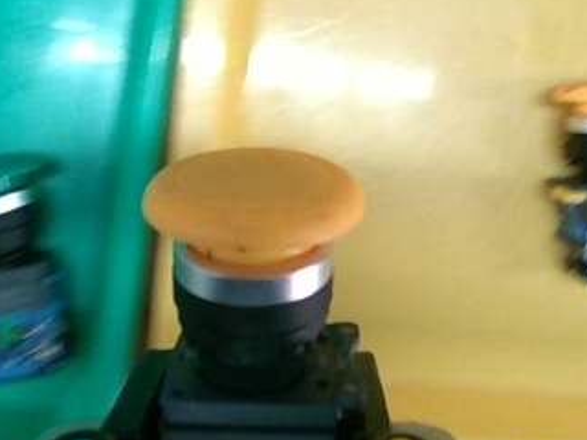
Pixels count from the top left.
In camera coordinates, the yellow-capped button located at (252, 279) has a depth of 119 mm.
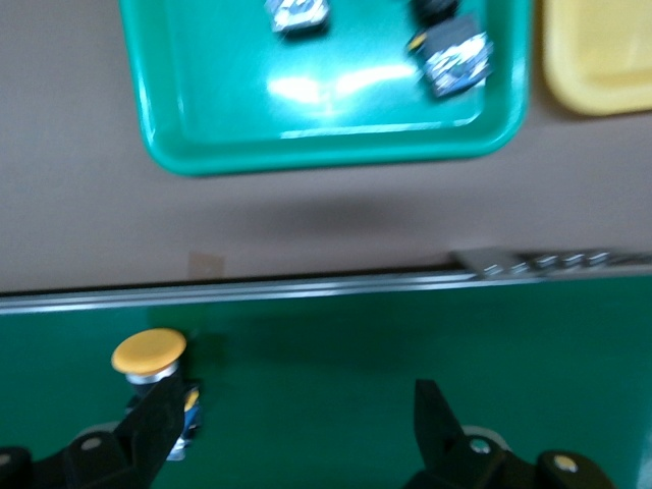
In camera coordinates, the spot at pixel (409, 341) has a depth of 238 mm.
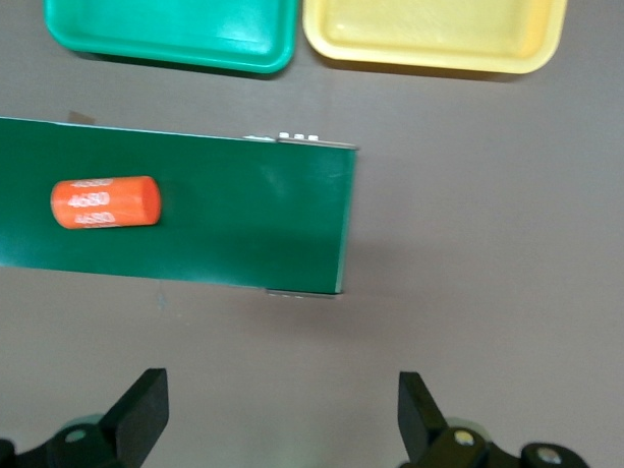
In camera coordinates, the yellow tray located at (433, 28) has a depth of 425 mm.
